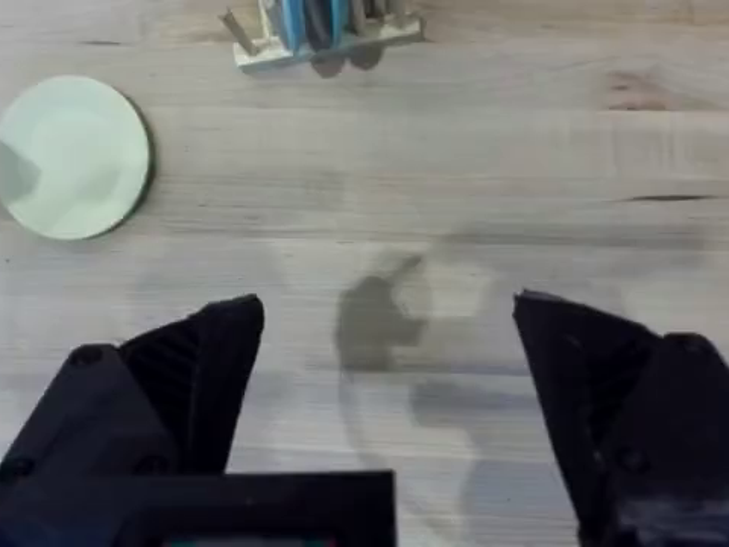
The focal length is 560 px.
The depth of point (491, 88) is 37.2 cm.
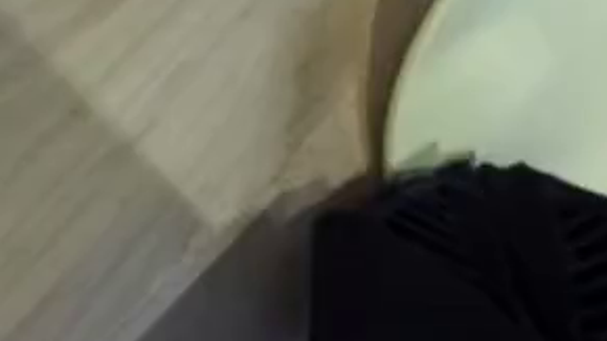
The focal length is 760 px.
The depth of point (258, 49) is 14.7 cm.
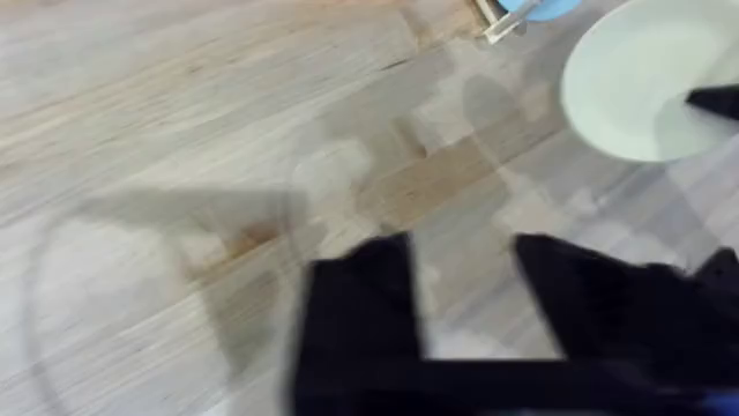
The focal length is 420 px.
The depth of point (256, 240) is 34.4 cm.
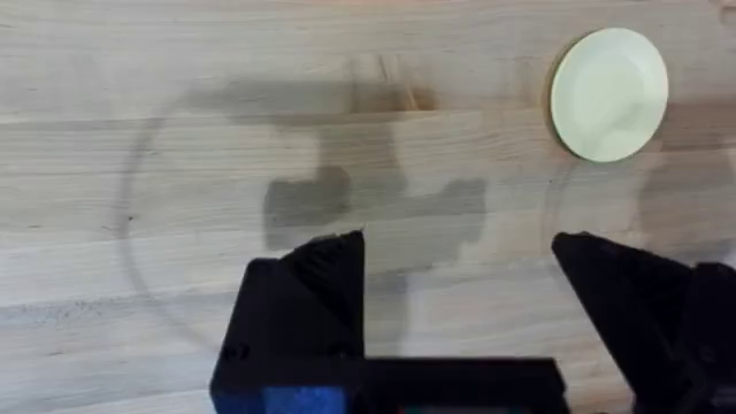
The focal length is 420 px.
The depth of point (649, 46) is 37.3 cm.
